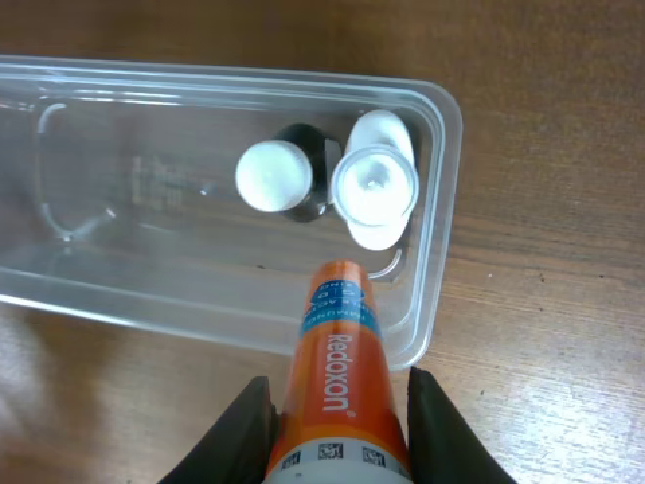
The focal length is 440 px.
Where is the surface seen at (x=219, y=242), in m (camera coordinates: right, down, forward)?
(-0.076, 0.001, 0.323)

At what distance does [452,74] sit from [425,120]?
9.3 cm

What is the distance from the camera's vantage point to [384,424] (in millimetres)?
80

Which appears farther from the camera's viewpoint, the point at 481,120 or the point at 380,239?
the point at 481,120

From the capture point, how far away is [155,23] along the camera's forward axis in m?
0.30

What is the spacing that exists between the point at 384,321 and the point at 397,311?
0.039ft

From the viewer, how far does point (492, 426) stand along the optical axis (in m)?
0.31

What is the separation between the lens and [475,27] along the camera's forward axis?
260mm

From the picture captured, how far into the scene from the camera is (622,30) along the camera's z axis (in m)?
0.24

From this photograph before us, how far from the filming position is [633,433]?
0.29 m

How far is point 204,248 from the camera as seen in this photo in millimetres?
326

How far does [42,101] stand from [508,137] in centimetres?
33.7

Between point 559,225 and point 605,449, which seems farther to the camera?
point 605,449

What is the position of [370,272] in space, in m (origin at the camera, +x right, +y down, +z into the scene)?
(0.033, 0.021, 0.304)

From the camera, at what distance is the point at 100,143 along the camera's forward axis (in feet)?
1.07

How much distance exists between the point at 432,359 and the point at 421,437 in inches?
9.66

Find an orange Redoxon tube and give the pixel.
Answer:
(335, 363)

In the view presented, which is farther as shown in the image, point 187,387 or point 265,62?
point 187,387
